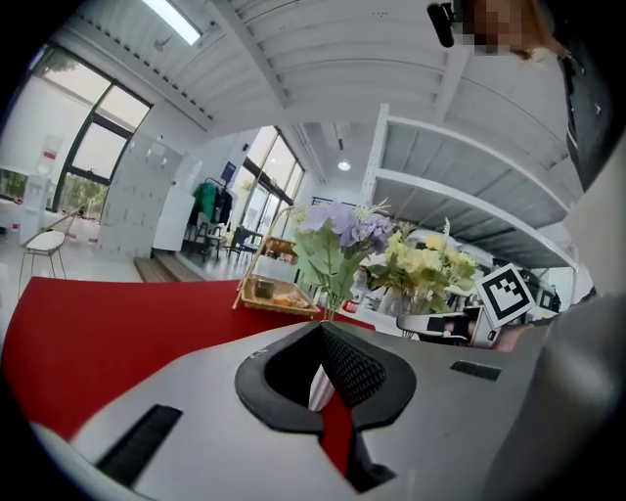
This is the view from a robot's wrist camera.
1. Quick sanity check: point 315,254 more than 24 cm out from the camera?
no
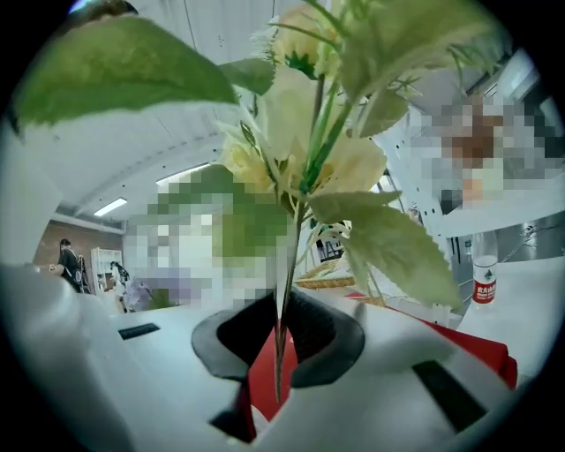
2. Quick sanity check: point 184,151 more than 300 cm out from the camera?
no
